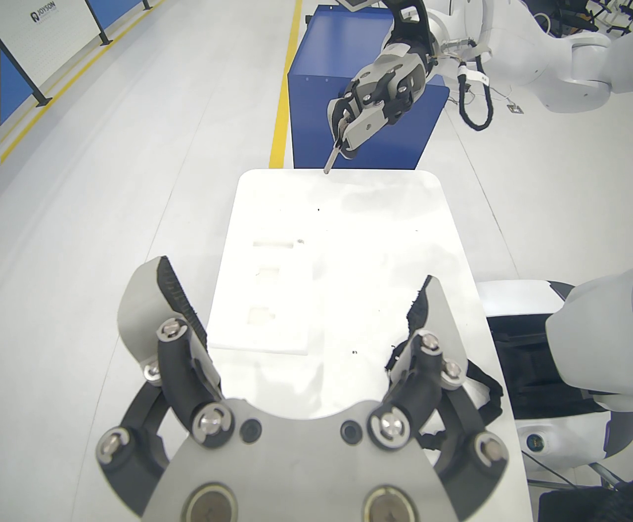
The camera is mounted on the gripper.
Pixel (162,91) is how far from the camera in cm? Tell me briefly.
Its depth is about 211.3 cm.
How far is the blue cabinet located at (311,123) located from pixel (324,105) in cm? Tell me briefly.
~6.4 cm
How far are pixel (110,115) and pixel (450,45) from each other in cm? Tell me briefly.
They're about 278.3 cm apart.
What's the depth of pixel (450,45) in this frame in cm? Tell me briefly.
Approximately 24.3 cm.
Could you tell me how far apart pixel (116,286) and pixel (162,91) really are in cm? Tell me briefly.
198.8 cm or so.
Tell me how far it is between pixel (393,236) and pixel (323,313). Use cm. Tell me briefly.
Somewhere around 27.4 cm.
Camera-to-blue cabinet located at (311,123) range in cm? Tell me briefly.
About 67.9 cm.
